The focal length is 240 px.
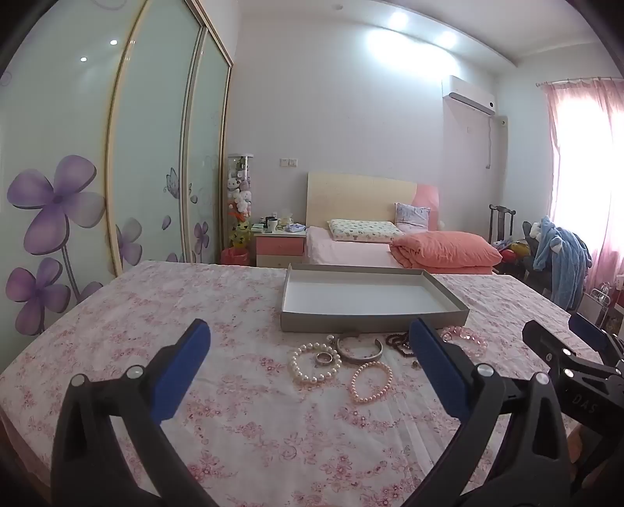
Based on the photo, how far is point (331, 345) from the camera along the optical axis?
31.9 cm

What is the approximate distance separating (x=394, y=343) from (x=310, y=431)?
19.0cm

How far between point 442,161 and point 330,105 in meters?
1.43

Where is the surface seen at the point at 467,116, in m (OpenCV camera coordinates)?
(1.979, -1.761, 2.186)

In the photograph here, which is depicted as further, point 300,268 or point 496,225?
point 496,225

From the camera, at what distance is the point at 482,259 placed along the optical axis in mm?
1274

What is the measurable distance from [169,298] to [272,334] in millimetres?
224

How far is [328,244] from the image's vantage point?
6.186 feet

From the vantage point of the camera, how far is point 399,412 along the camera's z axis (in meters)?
0.20

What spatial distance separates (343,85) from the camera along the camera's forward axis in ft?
6.76

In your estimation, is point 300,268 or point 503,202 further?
point 503,202

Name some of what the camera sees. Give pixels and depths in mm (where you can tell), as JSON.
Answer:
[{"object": "wardrobe", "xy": [117, 156], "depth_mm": 728}, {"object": "silver cuff", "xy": [359, 353], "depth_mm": 304}, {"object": "empty grey tray", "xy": [374, 320], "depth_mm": 339}, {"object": "pink pearl bracelet", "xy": [371, 381]}, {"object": "white pearl bracelet", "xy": [296, 365]}, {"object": "pink crystal bracelet", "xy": [465, 336]}]

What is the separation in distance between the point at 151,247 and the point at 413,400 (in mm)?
1368

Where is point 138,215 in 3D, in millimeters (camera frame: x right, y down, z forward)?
(-879, -198, 977)

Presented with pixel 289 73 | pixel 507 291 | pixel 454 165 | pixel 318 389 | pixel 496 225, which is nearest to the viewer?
pixel 318 389

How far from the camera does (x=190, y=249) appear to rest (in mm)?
1591

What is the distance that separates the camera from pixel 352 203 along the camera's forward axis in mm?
2366

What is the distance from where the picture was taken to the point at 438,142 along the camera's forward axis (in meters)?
2.29
